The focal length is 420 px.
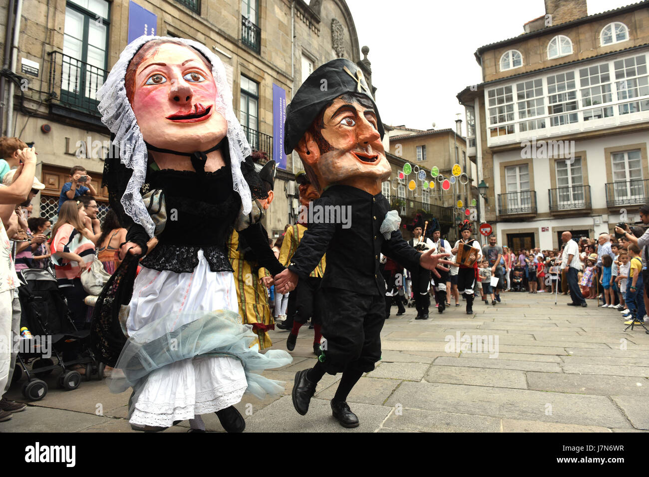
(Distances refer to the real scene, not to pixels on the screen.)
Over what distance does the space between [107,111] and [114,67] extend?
29 centimetres

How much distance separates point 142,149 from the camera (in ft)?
7.54

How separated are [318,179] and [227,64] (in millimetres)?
11298

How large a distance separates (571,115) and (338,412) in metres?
22.8

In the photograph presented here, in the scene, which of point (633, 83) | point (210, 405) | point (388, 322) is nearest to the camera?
point (210, 405)

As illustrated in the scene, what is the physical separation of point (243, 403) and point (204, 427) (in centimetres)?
56

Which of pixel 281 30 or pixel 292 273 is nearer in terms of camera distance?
pixel 292 273

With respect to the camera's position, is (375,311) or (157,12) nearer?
(375,311)

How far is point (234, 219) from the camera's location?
2.63 meters

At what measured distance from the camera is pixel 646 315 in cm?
701

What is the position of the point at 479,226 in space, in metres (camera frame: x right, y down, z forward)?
(8.26, -0.65, 22.31)

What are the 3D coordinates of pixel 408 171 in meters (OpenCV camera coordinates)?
(2.99, -2.40, 14.91)

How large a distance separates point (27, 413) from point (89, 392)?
556 mm

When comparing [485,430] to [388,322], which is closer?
[485,430]

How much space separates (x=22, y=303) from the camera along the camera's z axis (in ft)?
11.9

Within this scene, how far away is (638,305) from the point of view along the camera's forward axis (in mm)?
6621

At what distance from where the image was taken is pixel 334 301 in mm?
2562

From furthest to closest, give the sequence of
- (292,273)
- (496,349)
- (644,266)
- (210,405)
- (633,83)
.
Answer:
(633,83), (644,266), (496,349), (292,273), (210,405)

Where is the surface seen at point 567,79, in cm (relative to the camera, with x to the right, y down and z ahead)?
(1205, -789, 2072)

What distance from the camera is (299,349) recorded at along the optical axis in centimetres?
524

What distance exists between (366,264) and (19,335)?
8.44ft

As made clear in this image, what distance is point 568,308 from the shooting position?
31.5 ft

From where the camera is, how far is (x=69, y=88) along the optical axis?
28.3 ft
